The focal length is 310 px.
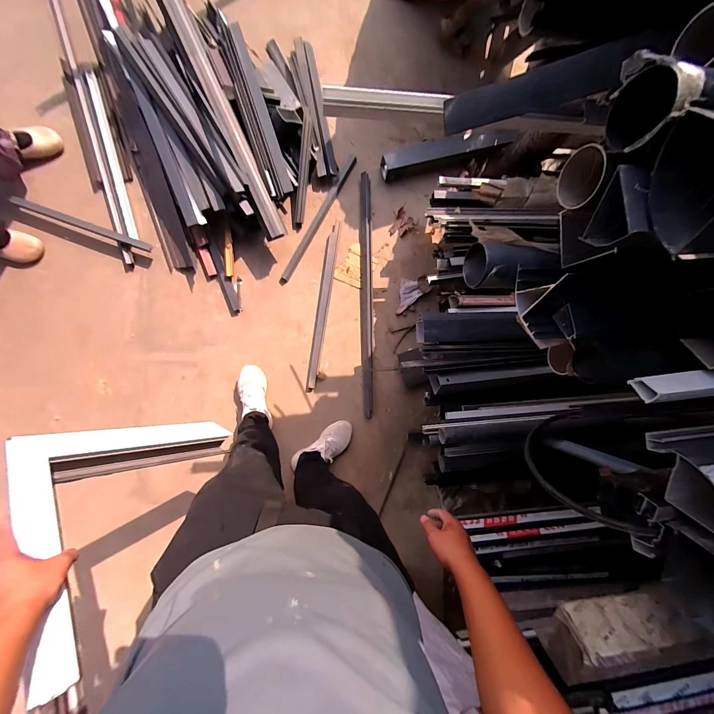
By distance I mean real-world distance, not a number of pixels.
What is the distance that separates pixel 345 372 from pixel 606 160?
3.802ft

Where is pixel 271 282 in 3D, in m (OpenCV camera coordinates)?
(-0.357, -0.312, 1.316)

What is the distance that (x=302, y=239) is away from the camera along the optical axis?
1.330m

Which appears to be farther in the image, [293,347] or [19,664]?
[293,347]

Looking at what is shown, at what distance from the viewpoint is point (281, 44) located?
1.328 m

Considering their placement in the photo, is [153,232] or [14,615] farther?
[153,232]

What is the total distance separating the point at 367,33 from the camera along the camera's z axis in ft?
4.627

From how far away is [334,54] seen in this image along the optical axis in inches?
53.56

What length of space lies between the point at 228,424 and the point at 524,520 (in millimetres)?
1195

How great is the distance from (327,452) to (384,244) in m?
0.921

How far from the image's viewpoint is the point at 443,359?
3.638ft

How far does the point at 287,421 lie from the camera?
1334 mm

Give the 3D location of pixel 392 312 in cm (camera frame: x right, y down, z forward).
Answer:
(15.3, -19.4, 137.3)

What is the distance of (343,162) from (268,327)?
0.786m

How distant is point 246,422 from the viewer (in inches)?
45.19

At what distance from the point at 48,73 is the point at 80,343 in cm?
102.0

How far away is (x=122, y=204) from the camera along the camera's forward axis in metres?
1.235

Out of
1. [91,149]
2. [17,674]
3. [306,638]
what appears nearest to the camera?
[306,638]

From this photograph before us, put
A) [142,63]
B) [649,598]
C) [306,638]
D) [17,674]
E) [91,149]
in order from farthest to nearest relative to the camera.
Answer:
[91,149], [142,63], [649,598], [17,674], [306,638]

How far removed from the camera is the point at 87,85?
1220 mm

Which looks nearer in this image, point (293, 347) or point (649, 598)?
point (649, 598)

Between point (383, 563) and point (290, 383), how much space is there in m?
0.934

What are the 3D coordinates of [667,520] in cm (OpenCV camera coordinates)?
(38.7, 20.3, 39.1)
